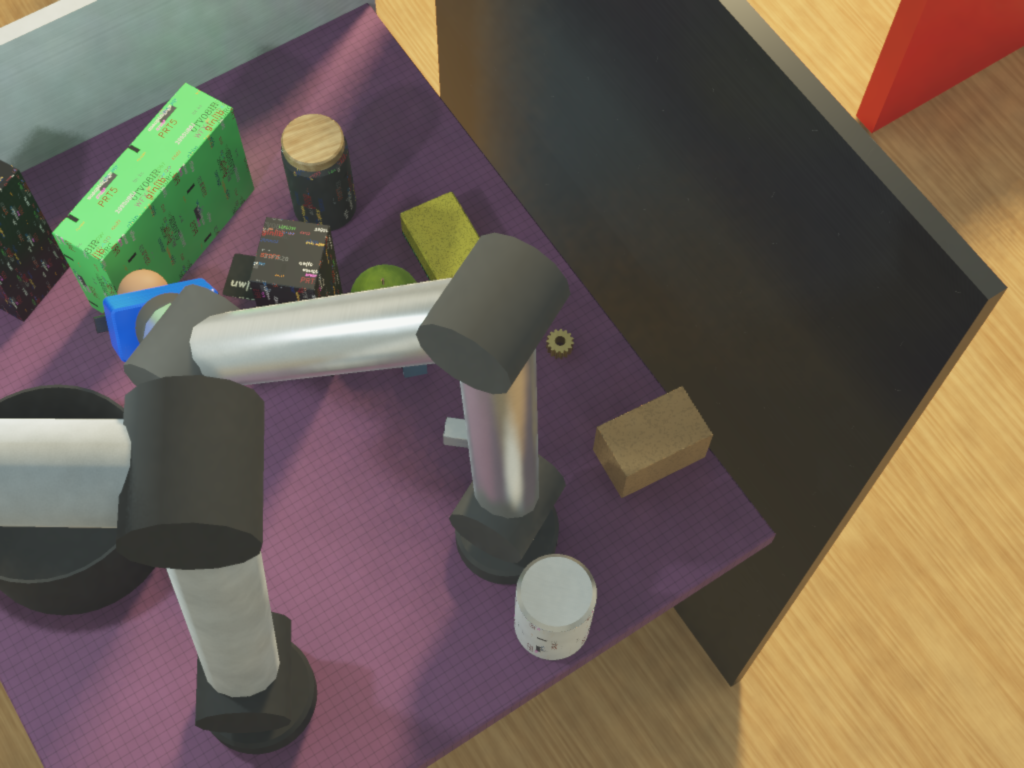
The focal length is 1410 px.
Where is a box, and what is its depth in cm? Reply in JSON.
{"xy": [159, 198], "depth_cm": 142.1}
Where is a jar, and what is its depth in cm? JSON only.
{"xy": [318, 171], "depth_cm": 147.1}
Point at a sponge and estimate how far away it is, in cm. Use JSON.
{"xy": [439, 235], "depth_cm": 153.2}
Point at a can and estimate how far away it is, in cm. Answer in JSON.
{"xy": [554, 606], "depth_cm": 128.3}
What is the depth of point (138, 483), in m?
0.799
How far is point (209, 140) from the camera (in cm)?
145.2
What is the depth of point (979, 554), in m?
2.350
